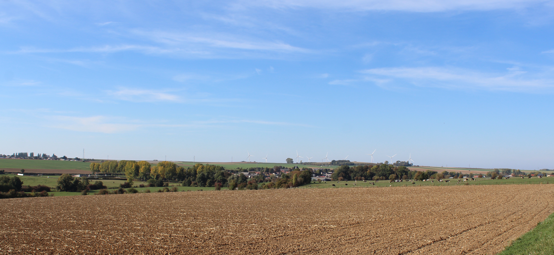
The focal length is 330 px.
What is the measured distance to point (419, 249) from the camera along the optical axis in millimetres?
15773

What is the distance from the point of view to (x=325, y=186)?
75750 millimetres

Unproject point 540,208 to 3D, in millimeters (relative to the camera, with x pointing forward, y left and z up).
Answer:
(29375, -23338, -7166)

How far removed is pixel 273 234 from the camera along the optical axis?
1995cm

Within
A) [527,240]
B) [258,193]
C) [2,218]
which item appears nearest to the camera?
[527,240]

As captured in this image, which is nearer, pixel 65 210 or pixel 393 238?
pixel 393 238

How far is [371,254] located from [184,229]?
1274 cm

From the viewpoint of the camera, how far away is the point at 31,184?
2921 inches

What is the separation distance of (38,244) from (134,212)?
1398 centimetres

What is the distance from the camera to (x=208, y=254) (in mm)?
15664

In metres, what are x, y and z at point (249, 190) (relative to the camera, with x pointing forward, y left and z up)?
(71.56, 5.86, -13.53)

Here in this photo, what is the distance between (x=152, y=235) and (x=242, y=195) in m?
34.3

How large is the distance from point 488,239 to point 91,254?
19982mm

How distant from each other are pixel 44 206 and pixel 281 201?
91.2ft

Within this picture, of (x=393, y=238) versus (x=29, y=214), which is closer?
(x=393, y=238)

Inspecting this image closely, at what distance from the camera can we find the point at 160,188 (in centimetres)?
7975

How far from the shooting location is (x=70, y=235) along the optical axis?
796 inches

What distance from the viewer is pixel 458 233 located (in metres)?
19.2

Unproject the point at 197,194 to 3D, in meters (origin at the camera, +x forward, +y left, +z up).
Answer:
(58.72, 14.07, -11.79)

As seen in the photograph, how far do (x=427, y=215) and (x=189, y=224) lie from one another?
18934 millimetres

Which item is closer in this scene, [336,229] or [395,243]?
[395,243]

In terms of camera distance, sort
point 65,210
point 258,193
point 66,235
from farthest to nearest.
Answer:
point 258,193 → point 65,210 → point 66,235

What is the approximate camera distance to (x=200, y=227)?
75.4 ft
